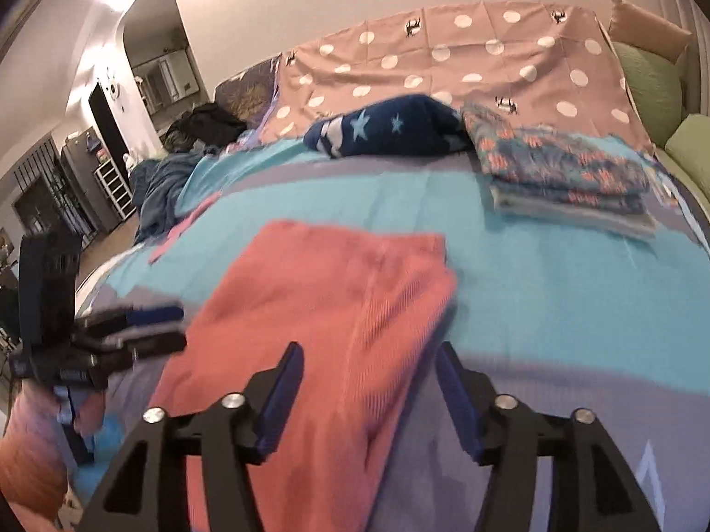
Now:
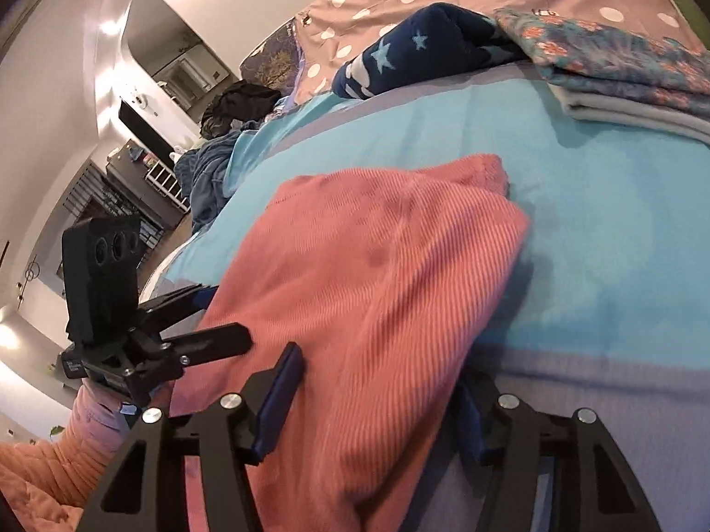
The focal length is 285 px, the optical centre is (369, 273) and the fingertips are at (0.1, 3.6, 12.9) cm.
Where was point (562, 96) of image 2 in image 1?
[496, 194]
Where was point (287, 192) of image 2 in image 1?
[274, 234]
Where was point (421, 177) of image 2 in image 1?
[390, 243]
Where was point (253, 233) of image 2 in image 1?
[242, 259]
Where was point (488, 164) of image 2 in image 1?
[437, 241]
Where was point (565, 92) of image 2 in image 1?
[499, 192]
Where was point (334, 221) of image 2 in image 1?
[321, 264]
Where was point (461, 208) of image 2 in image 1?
[417, 269]
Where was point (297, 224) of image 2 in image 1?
[286, 261]
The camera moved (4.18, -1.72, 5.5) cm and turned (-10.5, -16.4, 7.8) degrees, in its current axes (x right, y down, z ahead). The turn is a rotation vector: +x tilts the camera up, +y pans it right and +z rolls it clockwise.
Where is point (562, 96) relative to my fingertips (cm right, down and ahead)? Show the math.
In image 1: (496, 194)
Lens distortion: too large to triangulate
Estimated depth ≈ 12.6 cm
Right of the camera ≈ 12.7 cm
Down from the camera ≈ -11.7 cm
Offset = (right, down, depth) - fingertips = (12.7, -11.7, 12.6) - (0.1, 3.6, 12.9) = (12.6, -15.3, -0.3) cm
Would closing now pinch that exact spot? no
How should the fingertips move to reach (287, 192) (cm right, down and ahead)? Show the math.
In image 1: (274, 234)
Lens distortion: small
Without the rotation = (274, 234) rotated by (10.5, 16.4, -7.8) degrees = (349, 190)
Parallax in x = 349 - 287 = 62 px
Pixels from centre = 349 - 369 = -20 px
Depth = (focal length * move right - pixels from centre * move ahead) / parallax = (285 * 4.18 - (-20) * 5.5) / 62 = (1191.3 - (-110)) / 62 = 1301.3 / 62 = 21.0 cm
Right of the camera ≈ -6.4 cm
Down from the camera ≈ -6.3 cm
Offset = (right, down, depth) - fingertips = (-6.4, -6.3, 21.0) - (0.1, 3.6, 12.9) = (-6.5, -9.9, 8.1) cm
Would closing now pinch that exact spot? no
